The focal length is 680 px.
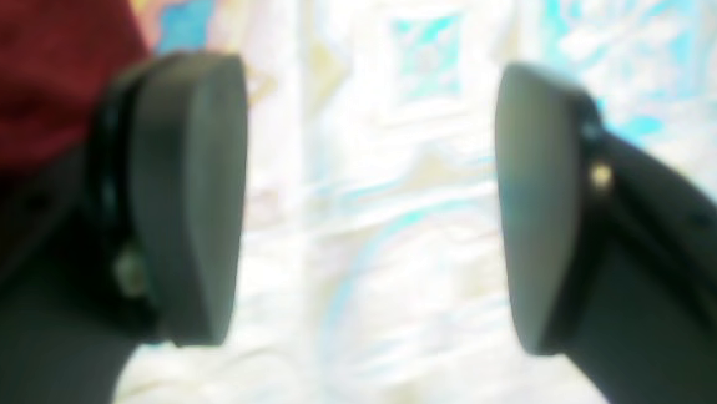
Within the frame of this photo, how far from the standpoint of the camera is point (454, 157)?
196 mm

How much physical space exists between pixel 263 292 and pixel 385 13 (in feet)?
0.260

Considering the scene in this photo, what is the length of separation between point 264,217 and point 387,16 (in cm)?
6.2

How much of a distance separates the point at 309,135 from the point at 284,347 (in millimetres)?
55

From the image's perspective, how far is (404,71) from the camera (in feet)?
0.604

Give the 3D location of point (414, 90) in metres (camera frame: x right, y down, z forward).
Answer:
(0.015, -0.031, 0.186)

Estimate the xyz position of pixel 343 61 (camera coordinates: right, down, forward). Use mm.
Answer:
(-4, -37, 175)

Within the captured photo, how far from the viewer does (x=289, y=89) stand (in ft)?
0.555

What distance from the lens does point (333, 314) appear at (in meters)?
0.186

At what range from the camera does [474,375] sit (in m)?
0.211

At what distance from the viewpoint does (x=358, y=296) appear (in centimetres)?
18.8

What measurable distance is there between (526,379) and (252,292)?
0.321 feet

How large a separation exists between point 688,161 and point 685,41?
4.2 centimetres

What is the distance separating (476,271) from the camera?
0.674ft

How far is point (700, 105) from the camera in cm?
24.0

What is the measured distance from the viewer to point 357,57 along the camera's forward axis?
6.96 inches

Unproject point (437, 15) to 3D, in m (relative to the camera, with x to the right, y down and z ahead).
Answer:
(0.022, -0.052, 0.186)
